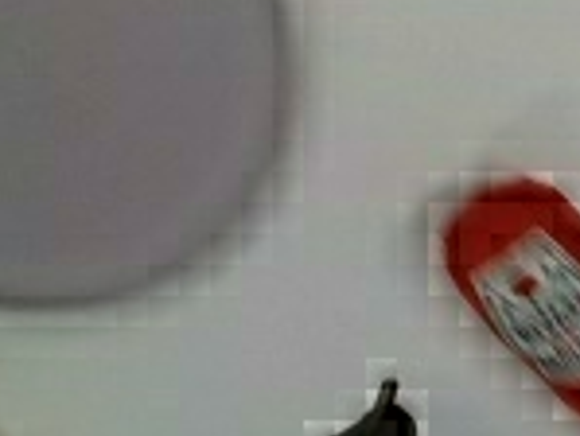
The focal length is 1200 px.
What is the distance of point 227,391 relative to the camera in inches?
24.27

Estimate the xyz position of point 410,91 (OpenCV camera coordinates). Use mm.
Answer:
(60, -64, 603)

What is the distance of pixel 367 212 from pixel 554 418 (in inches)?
5.53

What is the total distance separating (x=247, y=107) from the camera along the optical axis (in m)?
0.594

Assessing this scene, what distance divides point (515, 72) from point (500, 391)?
16.2cm

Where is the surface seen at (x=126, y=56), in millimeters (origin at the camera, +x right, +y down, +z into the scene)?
(-77, -77, 588)

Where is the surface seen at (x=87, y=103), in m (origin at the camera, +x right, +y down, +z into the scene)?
(-0.095, -0.055, 0.591)

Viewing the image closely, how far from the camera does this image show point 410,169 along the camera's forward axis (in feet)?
1.980

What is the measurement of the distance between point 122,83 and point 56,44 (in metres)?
0.034

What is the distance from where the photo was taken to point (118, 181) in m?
0.599

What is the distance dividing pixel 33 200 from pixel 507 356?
0.800 ft

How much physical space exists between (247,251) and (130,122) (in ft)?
0.278

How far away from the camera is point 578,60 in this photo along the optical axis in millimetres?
595

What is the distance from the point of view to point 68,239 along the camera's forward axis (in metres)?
0.603

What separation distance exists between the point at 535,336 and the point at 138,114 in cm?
21.8

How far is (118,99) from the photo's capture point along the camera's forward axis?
592mm

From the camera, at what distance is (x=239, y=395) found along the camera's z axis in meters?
0.616

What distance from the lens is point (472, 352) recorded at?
1.970 feet
